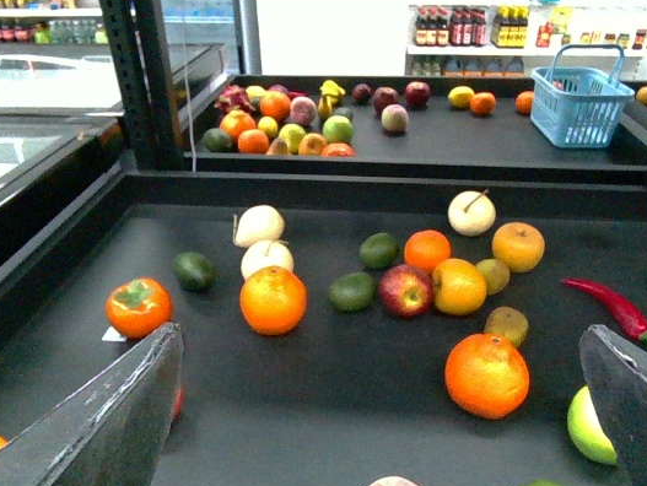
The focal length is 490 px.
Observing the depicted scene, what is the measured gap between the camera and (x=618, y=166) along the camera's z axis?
104.5 cm

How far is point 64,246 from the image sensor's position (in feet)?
2.754

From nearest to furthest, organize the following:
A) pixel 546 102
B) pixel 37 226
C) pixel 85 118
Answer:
pixel 37 226 → pixel 85 118 → pixel 546 102

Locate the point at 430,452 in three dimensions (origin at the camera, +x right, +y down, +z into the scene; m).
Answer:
(0.121, 0.237, 0.553)

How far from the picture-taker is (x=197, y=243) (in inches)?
36.73

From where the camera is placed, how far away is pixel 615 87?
51.81 inches

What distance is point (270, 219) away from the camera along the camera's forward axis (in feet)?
2.885

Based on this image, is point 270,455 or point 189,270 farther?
point 189,270

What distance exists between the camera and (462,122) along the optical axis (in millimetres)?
1493

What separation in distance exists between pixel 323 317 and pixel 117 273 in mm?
380

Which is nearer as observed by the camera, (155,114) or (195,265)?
(195,265)

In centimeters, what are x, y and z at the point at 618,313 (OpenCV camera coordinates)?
(43.6, 10.5, 70.8)

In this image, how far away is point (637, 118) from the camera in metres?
1.312

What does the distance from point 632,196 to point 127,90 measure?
1.016 metres

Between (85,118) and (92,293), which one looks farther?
(85,118)

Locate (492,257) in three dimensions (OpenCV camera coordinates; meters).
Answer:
(0.306, 0.025, 0.874)

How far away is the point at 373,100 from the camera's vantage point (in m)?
1.597

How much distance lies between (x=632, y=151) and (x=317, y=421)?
43.14 inches

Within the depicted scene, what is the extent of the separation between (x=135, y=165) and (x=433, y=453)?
85.2 centimetres

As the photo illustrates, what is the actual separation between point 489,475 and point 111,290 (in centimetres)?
63.0

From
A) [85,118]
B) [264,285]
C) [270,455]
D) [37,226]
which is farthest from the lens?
[85,118]

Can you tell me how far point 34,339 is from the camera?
724 mm

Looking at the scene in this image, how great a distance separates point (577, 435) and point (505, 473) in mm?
92
